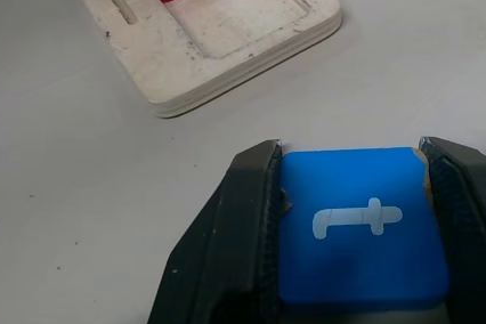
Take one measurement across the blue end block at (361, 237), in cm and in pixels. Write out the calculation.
Real size ≈ 3.1 cm
Endpoints: (358, 149), (365, 309)
Size in pixels = √((365 - 358)² + (309 - 149)²) = 160 px
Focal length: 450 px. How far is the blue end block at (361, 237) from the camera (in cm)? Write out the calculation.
Distance from the camera = focal length · real size / size in pixels = 450 · 3.1 / 160 = 8.7 cm
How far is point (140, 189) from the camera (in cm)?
9.7
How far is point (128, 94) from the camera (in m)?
0.112
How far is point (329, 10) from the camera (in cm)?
12.1
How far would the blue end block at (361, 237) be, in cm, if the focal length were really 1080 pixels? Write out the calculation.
Distance from the camera = focal length · real size / size in pixels = 1080 · 3.1 / 160 = 20.9 cm
